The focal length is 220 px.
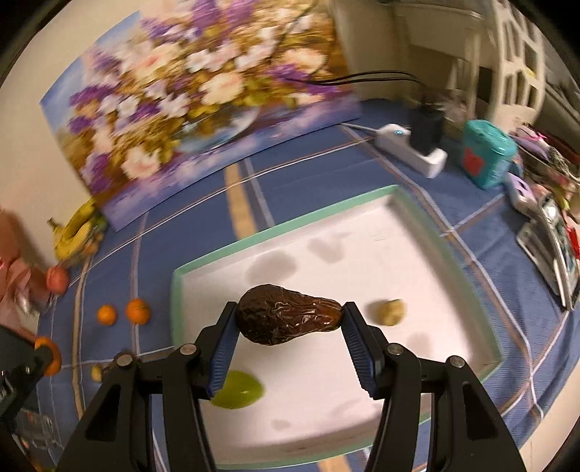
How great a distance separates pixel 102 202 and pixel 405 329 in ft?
1.828

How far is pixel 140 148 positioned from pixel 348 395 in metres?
0.476

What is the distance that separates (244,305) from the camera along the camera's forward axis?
106 mm

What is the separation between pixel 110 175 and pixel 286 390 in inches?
18.44

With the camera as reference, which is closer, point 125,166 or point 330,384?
point 330,384

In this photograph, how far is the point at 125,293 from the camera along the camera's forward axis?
28.7cm

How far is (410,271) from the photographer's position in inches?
8.12

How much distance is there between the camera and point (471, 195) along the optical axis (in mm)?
229

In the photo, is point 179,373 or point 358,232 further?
point 358,232

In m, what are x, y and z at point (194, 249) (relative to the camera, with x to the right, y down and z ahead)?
(-0.132, 0.001, 0.292)

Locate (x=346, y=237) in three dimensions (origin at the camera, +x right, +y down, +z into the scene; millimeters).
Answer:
(66, -13, 247)

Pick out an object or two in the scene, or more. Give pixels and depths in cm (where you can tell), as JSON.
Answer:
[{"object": "small tan fruit", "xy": [390, 311], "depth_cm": 17.1}, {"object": "power strip", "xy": [410, 149], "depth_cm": 26.8}, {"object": "teal box", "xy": [488, 158]}, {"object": "white tray", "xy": [283, 227], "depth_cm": 24.5}, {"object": "dark brown wrinkled pear-shaped fruit", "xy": [286, 314], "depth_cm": 10.2}, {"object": "green fruit", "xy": [239, 390], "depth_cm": 15.5}]

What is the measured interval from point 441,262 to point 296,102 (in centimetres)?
34.9

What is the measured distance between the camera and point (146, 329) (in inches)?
9.67

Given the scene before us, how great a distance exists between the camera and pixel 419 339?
6.64 inches

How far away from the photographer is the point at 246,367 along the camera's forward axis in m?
0.195

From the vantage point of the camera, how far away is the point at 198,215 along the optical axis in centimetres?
33.0

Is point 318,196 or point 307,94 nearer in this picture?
point 318,196
